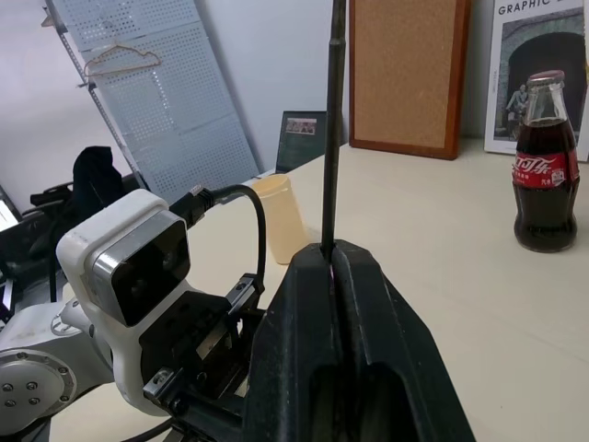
the surface at x=556, y=168 distance to camera:
325 millimeters
camera depth of the surface at x=317, y=113:
1048 millimeters
the surface at x=561, y=176 camera depth:
327 millimeters
